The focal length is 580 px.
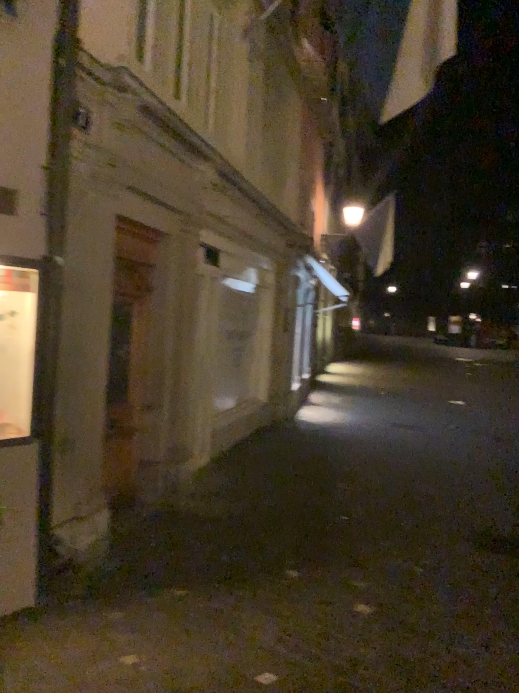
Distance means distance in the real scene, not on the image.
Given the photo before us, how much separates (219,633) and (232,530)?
1.60 metres

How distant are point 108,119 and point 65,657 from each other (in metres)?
3.03

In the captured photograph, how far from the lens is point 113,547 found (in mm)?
4145

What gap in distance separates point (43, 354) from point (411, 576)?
9.53ft

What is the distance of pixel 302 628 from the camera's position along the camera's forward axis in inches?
128

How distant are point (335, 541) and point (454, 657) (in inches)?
64.8

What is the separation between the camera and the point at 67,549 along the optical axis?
12.1 ft

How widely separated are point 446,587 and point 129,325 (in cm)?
314

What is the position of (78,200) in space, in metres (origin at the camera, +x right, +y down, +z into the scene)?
(-1.07, -0.82, 3.45)

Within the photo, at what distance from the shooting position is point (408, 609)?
3.59m

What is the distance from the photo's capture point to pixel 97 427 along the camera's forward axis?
392cm

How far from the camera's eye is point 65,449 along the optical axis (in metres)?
3.55

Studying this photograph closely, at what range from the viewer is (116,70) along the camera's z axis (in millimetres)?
3541

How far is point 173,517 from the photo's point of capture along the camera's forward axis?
489cm

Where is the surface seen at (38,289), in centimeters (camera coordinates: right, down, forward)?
(-120, -27, 315)

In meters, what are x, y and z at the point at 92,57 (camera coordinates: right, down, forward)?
(-0.98, -1.65, 3.40)

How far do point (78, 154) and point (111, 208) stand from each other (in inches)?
22.1

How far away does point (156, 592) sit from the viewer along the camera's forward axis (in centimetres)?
352
